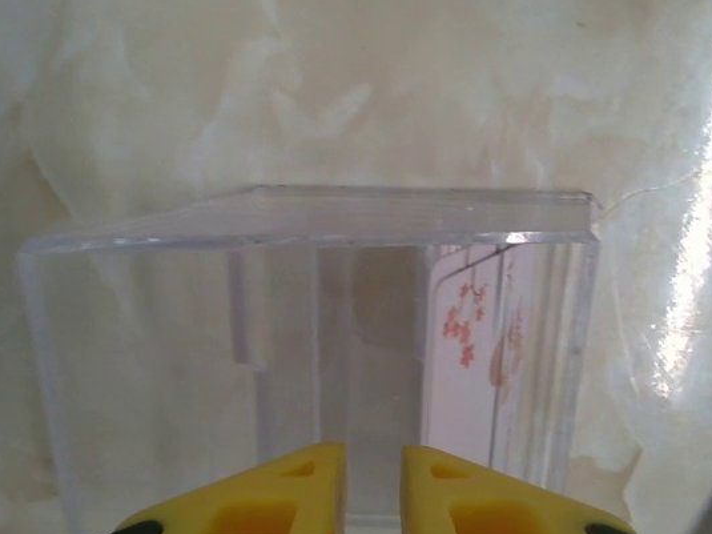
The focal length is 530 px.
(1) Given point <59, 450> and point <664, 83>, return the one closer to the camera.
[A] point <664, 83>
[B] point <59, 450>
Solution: [A]
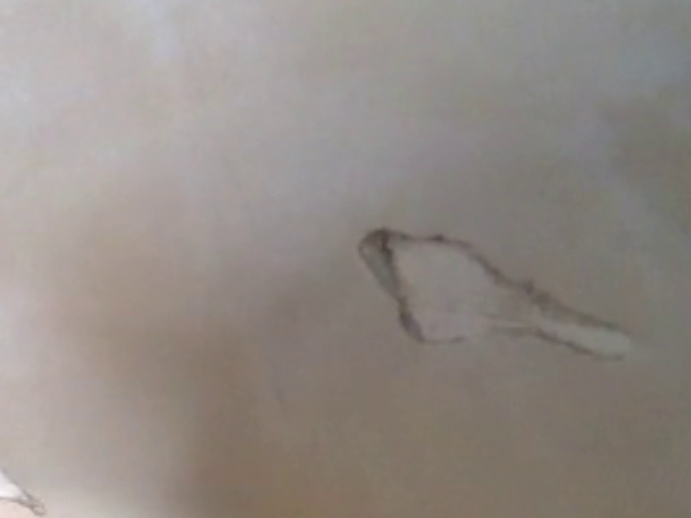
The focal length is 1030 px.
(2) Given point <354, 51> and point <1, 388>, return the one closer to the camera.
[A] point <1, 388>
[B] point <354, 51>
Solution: [B]
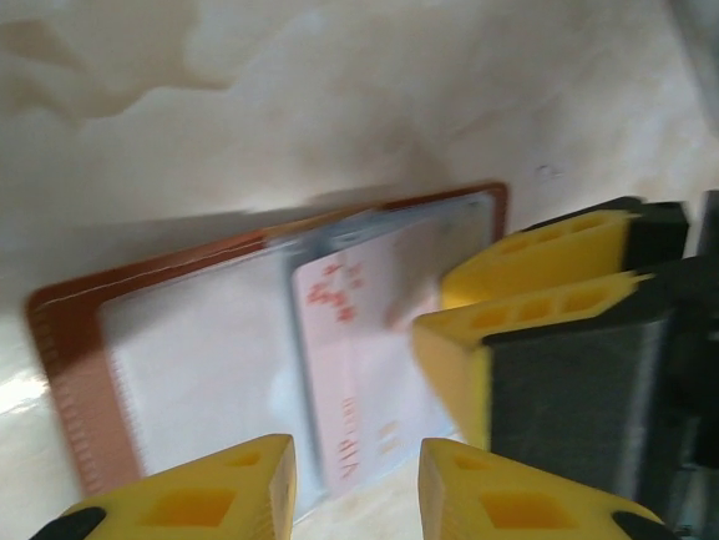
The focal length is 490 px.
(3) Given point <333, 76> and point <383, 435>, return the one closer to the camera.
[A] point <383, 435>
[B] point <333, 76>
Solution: [B]
